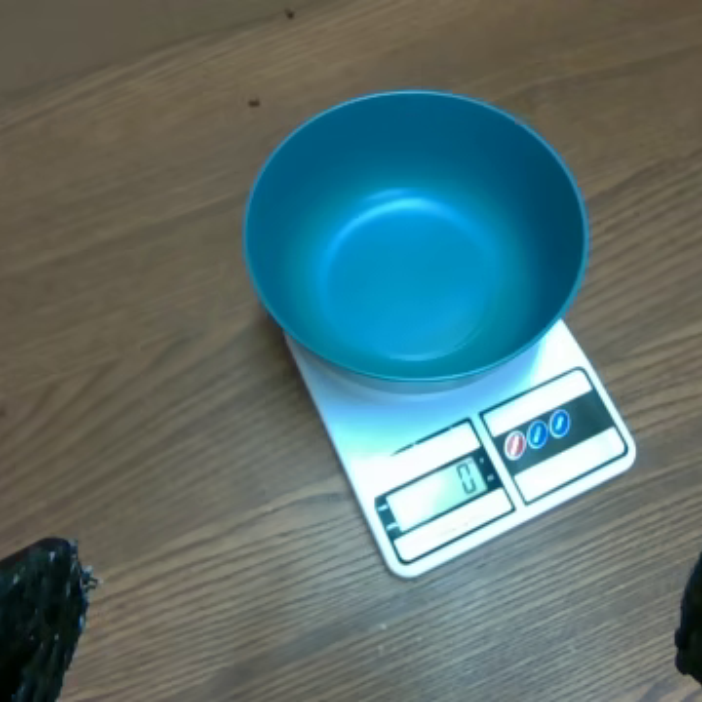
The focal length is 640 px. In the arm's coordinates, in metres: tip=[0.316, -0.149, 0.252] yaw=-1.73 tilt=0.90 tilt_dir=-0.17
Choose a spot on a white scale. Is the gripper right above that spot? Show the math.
White scale: at (465, 457)
Spot straight below the gripper: (384, 629)
Gap right in the picture ≈ 0.043 m
Gap up in the picture ≈ 0.086 m
Picture right, in the arm's axes = (cos(yaw), sin(yaw)) = (cos(-1.73), sin(-1.73)) = (-0.159, -0.987)
Picture up, in the arm's axes = (-sin(yaw), cos(yaw)) = (0.987, -0.159)
Move = gap right × picture right + gap up × picture up = 0.043 × (-0.159, -0.987) + 0.086 × (0.987, -0.159) = (0.078, -0.056) m
New position = tip + move = (0.316, -0.149) + (0.078, -0.056) = (0.394, -0.205) m
Distance to move = √(0.078² + (-0.056)²) = 0.096 m
Lined up (within 0.02 m)? 0.096 ≥ 0.02, so no
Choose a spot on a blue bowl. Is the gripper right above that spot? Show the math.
Blue bowl: at (418, 225)
Spot straight below the gripper: (384, 629)
Gap right in the picture ≈ 0.017 m
Gap up in the picture ≈ 0.222 m
Picture right, in the arm's axes = (cos(yaw), sin(yaw)) = (cos(-1.73), sin(-1.73)) = (-0.159, -0.987)
Picture up, in the arm's axes = (-sin(yaw), cos(yaw)) = (0.987, -0.159)
Move = gap right × picture right + gap up × picture up = 0.017 × (-0.159, -0.987) + 0.222 × (0.987, -0.159) = (0.216, -0.052) m
New position = tip + move = (0.316, -0.149) + (0.216, -0.052) = (0.532, -0.201) m
Distance to move = √(0.216² + (-0.052)²) = 0.222 m
Lined up (within 0.02 m)? 0.222 ≥ 0.02, so no
